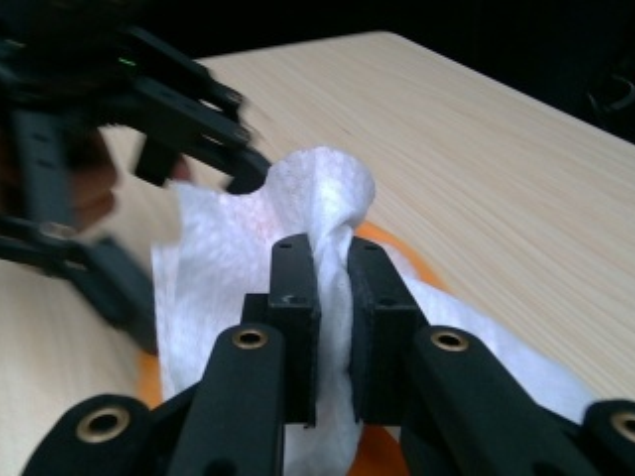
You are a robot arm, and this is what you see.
In this photo, of the white crumpled wipe near column 258, row 246 and the spot at pixel column 618, row 70, the one closer to the camera is the white crumpled wipe near column 258, row 246.
The distance between the lens and the spot at pixel column 370, row 264 is 9 cm.
The real-world distance between the spot at pixel column 618, row 70 and the white crumpled wipe near column 258, row 246 is approximately 193 cm.
Looking through the camera, the spot at pixel column 296, row 110 is about 45 cm away.
The image puts the spot at pixel column 302, row 221 at a depth of 13 cm.
A straight line from the spot at pixel column 40, row 356 to the spot at pixel column 370, row 264 would be 21 cm long.
Seen from the camera, the spot at pixel column 562, row 242 lies at a depth of 33 cm.
The direct distance between the spot at pixel column 296, row 110 and the spot at pixel column 562, row 242 works out to 27 cm.
